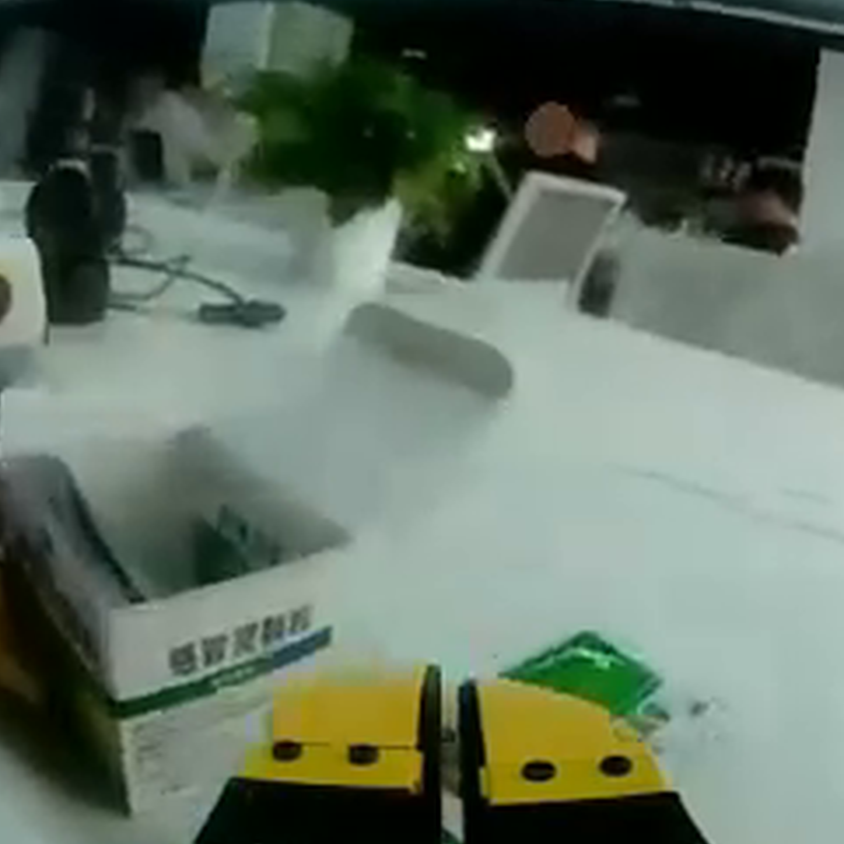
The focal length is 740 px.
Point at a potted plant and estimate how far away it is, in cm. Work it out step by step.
Location: (358, 134)
Edge pixels: (257, 180), (474, 169)
Apparent span = sqrt((474 - 257)**2 + (180 - 169)**2) = 217 px
Physical span ~ 27.9 cm
Depth = focal length * physical span / apparent span = 740 * 27.9 / 217 = 95.1 cm
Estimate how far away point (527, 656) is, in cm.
27.7
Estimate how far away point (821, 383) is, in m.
0.999
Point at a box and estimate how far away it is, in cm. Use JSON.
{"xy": [180, 558], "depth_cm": 24.2}
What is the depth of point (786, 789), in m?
0.207
